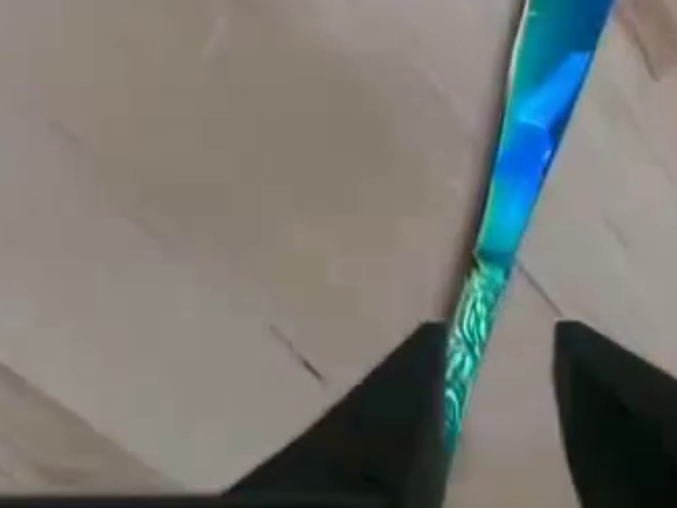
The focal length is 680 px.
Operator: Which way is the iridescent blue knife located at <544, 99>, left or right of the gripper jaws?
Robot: I'm going with right.
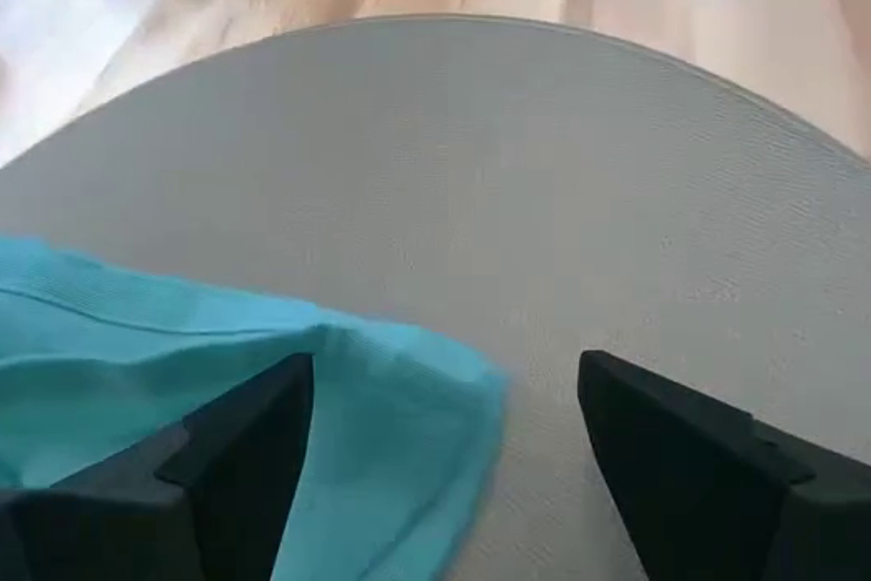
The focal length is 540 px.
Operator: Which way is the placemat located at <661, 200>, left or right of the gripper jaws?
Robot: I'm going with right.
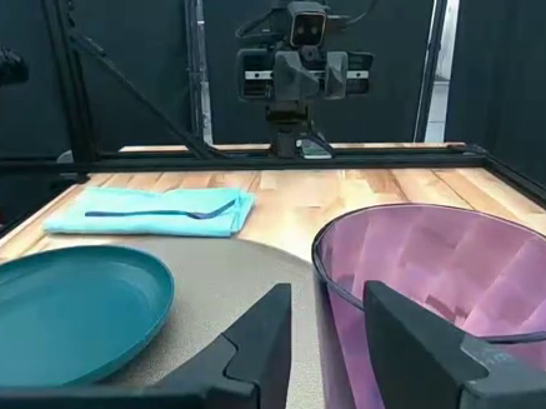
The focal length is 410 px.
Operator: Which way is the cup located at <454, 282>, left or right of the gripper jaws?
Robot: I'm going with right.
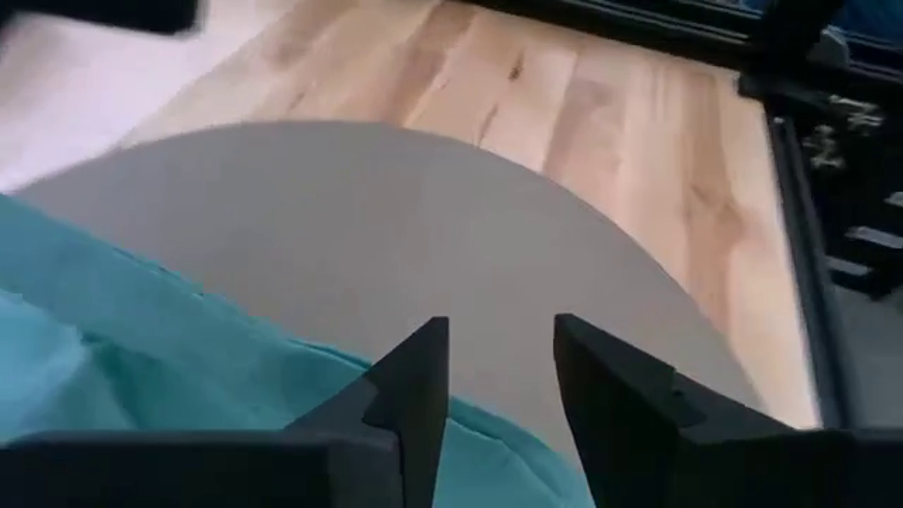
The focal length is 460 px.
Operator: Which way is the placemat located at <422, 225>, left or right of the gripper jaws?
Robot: I'm going with left.
